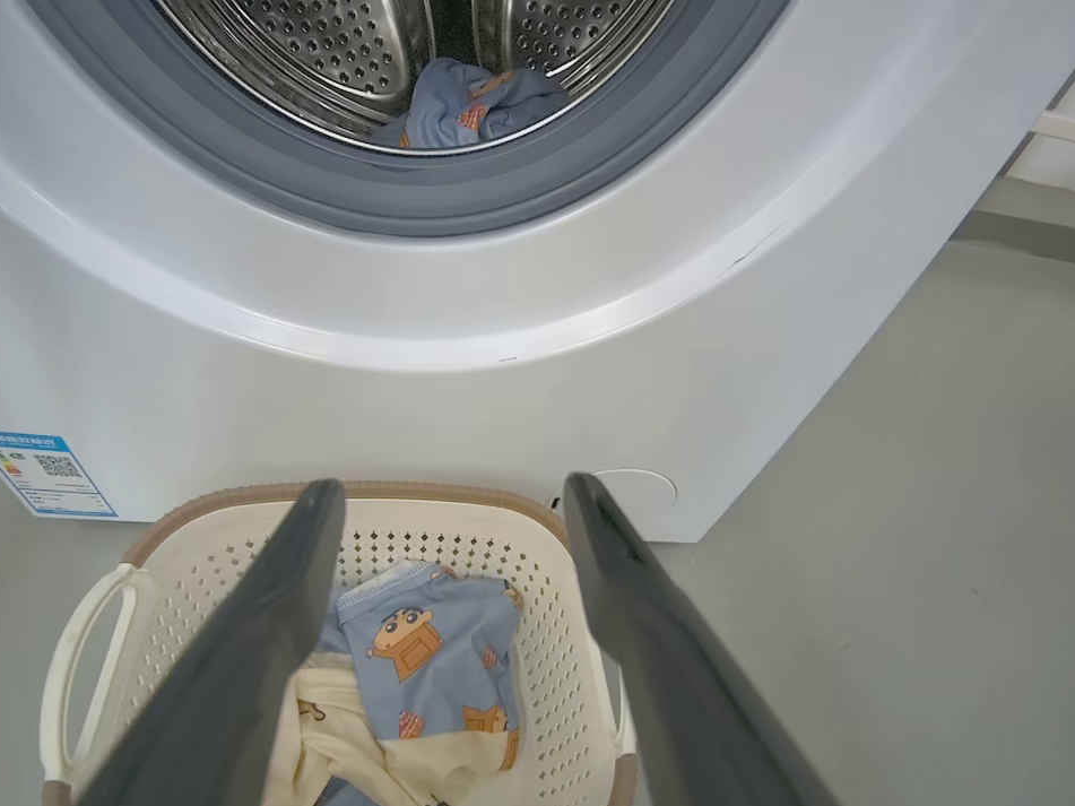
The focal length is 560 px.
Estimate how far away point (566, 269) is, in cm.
30.2
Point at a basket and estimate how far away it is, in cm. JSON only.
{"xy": [478, 529], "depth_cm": 39.6}
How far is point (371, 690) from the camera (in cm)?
37.0
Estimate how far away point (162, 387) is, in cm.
33.4
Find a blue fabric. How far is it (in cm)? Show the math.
Location: (428, 623)
Edge pixels: (351, 653), (509, 642)
Size in the image = √((509 - 351)² + (653 - 642)²) = 158 px
Actual size ≈ 11.3 cm
Distance from the camera = focal length × actual size / size in the image = 560 × 11.3 / 158 = 40.1 cm
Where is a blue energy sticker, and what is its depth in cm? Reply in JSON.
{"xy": [36, 461], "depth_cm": 38.6}
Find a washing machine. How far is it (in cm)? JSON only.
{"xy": [207, 297], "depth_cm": 30.2}
